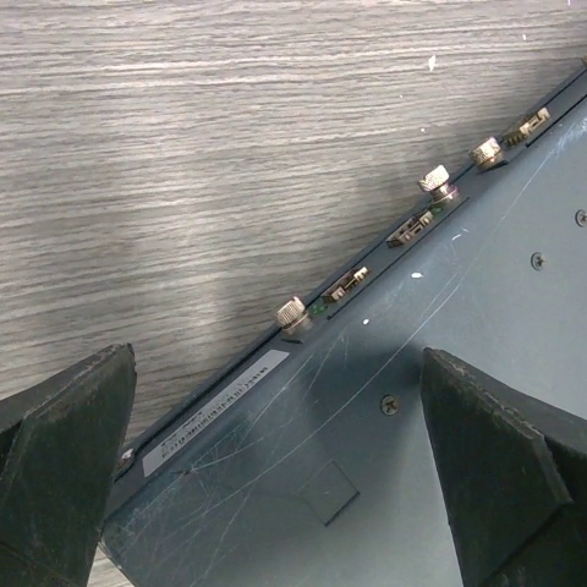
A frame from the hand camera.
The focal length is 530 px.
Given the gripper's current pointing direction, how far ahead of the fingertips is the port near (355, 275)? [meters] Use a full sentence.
The forward distance from the fingertips along the gripper's axis to the port near (355, 275) is 0.028 meters.

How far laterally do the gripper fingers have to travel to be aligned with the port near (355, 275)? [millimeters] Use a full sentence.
The TCP must translate sideways to align with the port near (355, 275), by 24 millimeters to the right.

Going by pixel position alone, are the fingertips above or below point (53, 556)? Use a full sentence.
The fingertips appear above point (53, 556) in the 2D image.

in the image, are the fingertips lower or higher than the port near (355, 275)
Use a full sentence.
The fingertips are lower in the image.

